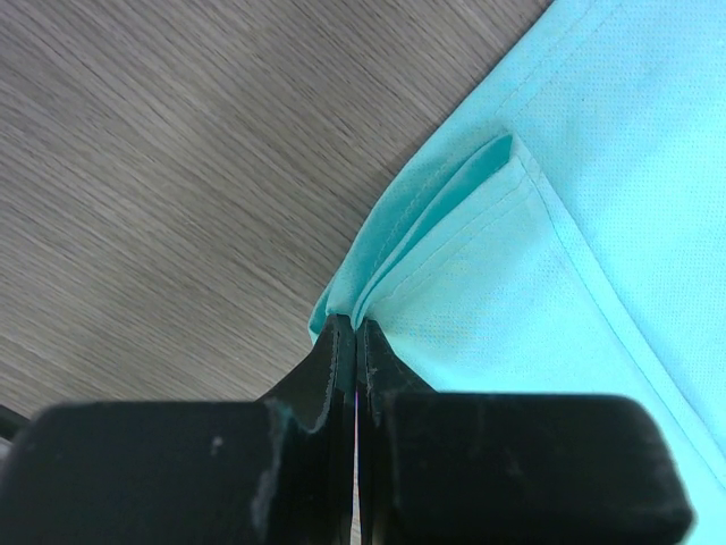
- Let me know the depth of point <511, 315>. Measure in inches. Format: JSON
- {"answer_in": 6.8}
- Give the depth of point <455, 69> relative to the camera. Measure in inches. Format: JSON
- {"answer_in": 5.7}
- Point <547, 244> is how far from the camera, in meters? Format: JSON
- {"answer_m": 0.164}
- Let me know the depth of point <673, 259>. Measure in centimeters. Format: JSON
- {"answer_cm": 17.0}
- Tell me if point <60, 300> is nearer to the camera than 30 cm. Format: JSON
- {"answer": true}
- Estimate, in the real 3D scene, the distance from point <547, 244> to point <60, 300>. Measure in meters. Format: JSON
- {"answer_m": 0.186}
